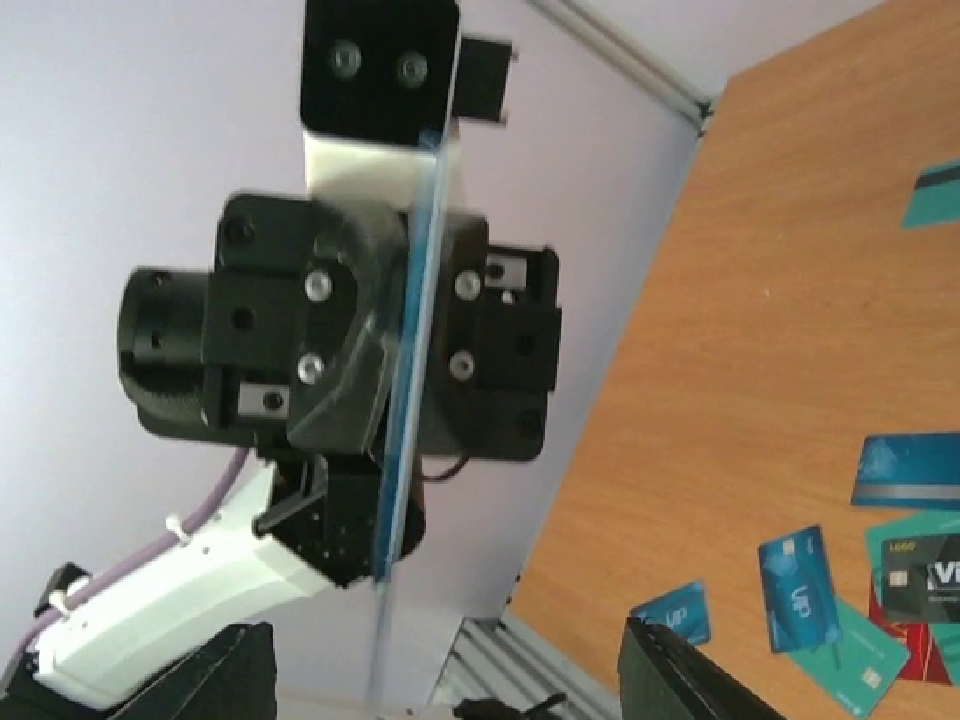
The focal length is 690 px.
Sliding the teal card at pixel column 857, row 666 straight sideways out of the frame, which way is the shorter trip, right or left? right
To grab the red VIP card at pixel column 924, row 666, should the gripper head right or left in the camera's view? right
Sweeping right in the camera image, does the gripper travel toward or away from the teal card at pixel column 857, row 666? toward
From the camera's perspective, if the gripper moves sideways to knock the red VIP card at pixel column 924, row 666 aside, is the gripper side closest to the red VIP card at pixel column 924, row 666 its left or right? right
